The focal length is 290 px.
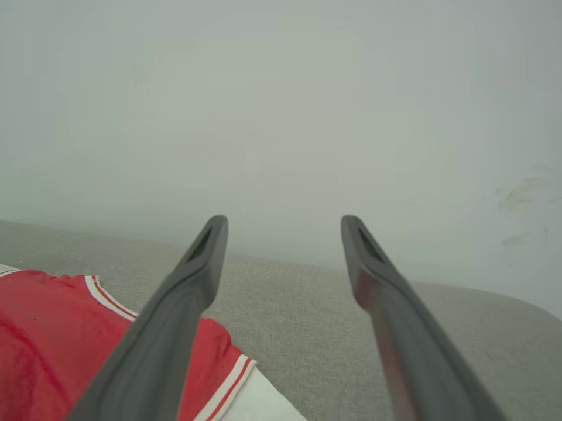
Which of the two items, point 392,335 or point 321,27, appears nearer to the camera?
point 392,335

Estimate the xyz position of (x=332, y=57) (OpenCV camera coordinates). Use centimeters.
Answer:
(8.8, -26.6, 48.8)

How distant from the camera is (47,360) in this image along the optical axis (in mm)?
213

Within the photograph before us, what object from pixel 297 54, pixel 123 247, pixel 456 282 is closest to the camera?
pixel 123 247

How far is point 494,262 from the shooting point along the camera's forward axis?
555mm

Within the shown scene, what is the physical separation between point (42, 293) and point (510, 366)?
1.586 ft

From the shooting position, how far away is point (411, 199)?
0.542 m

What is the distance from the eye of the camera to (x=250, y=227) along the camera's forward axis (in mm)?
612

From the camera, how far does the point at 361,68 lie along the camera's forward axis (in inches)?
19.15

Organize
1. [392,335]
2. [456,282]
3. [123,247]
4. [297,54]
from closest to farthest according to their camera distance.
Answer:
[392,335], [123,247], [297,54], [456,282]

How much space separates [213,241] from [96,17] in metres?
0.665

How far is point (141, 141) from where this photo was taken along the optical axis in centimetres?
58.9

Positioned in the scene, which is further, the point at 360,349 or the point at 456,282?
the point at 456,282

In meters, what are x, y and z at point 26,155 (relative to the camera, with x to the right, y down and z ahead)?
(-0.601, -0.129, 0.647)

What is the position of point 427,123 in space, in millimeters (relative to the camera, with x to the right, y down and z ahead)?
(258, -155, 497)

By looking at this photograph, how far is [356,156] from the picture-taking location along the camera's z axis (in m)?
0.534

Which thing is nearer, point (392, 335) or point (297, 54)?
point (392, 335)

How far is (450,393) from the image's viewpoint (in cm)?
5.1

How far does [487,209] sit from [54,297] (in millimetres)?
672

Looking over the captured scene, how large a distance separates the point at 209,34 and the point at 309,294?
47.9cm

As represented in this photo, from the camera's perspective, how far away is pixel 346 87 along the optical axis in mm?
499

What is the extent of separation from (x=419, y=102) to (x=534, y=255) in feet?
1.245

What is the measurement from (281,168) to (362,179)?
156 millimetres
